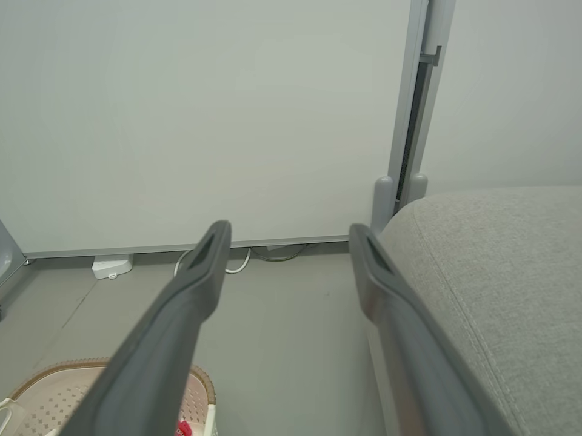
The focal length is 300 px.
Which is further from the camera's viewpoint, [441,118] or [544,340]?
[441,118]

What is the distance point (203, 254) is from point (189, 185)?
606 mm

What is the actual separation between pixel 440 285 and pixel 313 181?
41.7cm

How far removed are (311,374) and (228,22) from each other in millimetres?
639

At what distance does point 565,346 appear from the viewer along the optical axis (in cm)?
19.5

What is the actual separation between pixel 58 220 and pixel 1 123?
236 mm

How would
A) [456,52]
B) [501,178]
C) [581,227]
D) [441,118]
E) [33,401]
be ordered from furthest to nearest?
1. [501,178]
2. [441,118]
3. [456,52]
4. [33,401]
5. [581,227]

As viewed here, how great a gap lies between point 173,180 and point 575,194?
26.99 inches

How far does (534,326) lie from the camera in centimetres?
21.3

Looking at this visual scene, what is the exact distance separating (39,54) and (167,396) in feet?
2.259

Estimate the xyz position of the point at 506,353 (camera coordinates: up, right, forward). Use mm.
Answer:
(-99, 156, 208)

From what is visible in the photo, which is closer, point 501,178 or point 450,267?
point 450,267

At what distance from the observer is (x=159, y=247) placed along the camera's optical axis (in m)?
0.754

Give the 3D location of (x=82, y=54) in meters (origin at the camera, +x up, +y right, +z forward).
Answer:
(0.289, -0.368, 0.502)

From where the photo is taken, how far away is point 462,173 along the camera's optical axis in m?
0.661

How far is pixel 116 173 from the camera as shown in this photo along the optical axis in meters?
0.633

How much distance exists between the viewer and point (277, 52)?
514 mm

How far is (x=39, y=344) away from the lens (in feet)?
2.015

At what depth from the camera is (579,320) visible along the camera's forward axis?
0.675ft

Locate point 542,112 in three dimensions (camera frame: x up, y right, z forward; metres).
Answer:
(0.217, 0.514, 0.580)

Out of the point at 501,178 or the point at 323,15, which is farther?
the point at 501,178

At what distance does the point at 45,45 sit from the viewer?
0.491 meters

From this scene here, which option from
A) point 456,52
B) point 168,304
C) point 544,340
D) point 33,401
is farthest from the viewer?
point 456,52
